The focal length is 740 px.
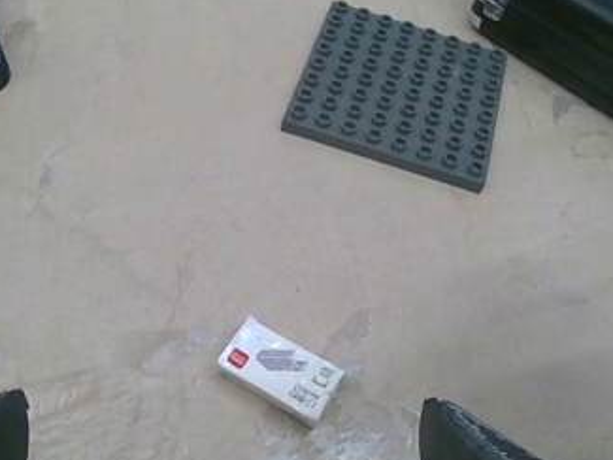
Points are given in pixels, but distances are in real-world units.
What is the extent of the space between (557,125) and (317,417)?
0.285 meters

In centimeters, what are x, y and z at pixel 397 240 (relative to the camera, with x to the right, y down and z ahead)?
(5.1, 0.6, 42.1)

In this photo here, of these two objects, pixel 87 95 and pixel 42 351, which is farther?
pixel 87 95

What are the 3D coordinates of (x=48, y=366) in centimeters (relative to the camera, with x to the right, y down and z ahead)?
(-12.2, 6.4, 33.6)

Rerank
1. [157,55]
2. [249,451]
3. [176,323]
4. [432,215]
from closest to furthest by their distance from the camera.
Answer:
[249,451], [176,323], [432,215], [157,55]

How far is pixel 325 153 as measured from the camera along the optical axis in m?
0.452

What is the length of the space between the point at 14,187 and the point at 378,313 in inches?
8.20

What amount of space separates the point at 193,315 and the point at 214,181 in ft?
0.295

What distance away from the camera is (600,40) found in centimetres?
49.3

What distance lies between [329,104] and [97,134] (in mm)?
141

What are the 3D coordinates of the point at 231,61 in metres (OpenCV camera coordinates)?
(-0.050, -0.109, 0.487)

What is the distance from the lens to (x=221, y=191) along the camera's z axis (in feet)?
1.379

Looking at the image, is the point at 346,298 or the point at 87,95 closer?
the point at 346,298

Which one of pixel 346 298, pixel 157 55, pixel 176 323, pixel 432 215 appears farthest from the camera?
pixel 157 55

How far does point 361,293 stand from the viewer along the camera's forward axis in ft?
1.295

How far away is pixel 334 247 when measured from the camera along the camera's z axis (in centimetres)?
41.0

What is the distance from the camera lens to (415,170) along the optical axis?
45.3 cm

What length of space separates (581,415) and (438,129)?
0.634 ft

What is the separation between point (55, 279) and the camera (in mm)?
365

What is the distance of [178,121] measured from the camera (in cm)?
44.7

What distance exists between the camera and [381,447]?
342mm

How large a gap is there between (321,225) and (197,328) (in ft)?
0.321

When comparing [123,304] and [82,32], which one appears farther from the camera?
[82,32]
